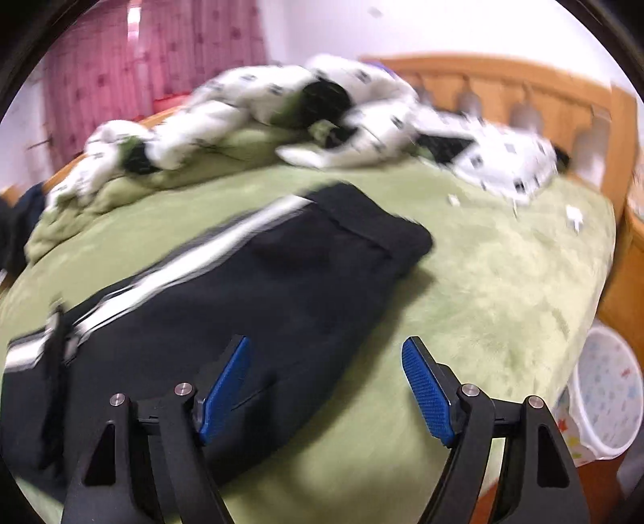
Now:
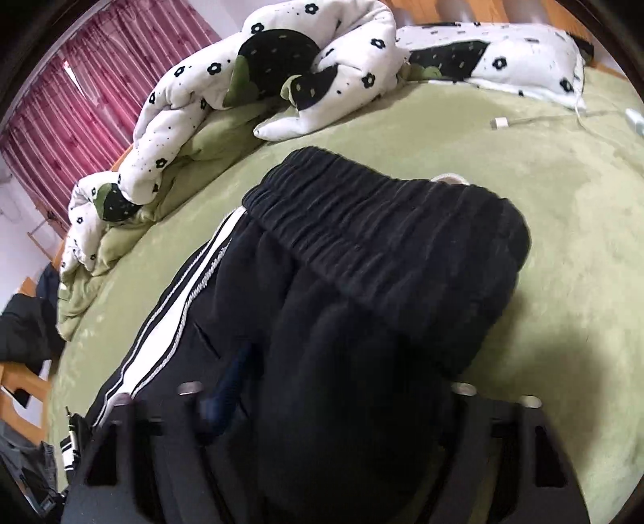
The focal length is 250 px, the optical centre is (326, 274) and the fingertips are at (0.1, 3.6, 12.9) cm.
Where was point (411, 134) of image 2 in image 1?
[396, 194]
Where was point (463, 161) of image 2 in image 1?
[421, 215]
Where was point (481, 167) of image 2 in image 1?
[429, 220]
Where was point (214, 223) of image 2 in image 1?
[239, 206]
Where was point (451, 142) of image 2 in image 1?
[416, 204]
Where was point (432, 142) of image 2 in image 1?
[405, 201]
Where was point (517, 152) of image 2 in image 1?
[456, 218]
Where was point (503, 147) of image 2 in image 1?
[448, 213]
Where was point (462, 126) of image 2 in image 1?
[429, 198]
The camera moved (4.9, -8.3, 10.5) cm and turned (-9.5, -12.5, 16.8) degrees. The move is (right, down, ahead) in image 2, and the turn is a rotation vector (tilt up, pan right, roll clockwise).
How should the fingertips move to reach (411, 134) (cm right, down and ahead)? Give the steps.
Same point in image 1: (396, 194)
Lens distortion: too large to triangulate
Depth by eye ≈ 22.6 cm
Right of the camera ≈ 9.2 cm
Down from the camera ≈ -15.1 cm
Offset = (right, down, depth) - fingertips = (9.2, -15.1, 22.6) - (0.1, 3.6, 12.9) = (9.1, -18.7, 9.7) cm
Between the fingers? no
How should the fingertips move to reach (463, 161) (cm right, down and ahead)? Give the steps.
Same point in image 1: (421, 215)
Lens distortion: too large to triangulate
Depth by eye ≈ 16.2 cm
Right of the camera ≈ 11.0 cm
Down from the camera ≈ -9.1 cm
Offset = (right, down, depth) - fingertips = (11.0, -9.1, 16.2) - (0.1, 3.6, 12.9) = (10.9, -12.7, 3.3) cm
Between the fingers? no
